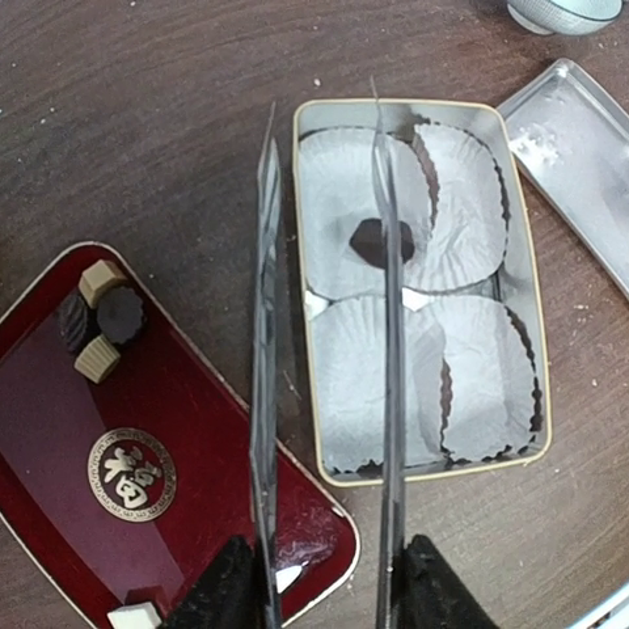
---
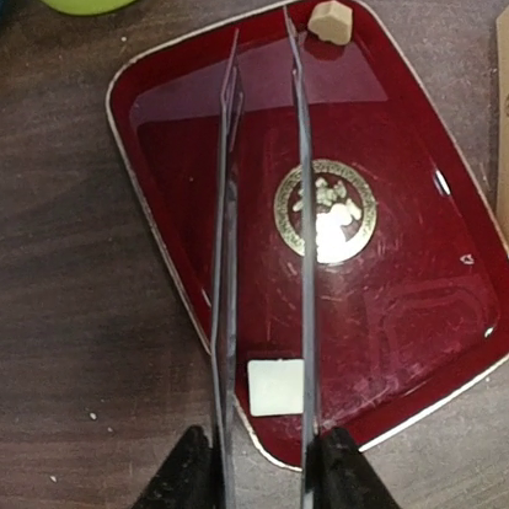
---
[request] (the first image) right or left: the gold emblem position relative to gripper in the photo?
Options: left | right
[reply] left
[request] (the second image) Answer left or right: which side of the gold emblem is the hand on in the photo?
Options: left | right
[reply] left
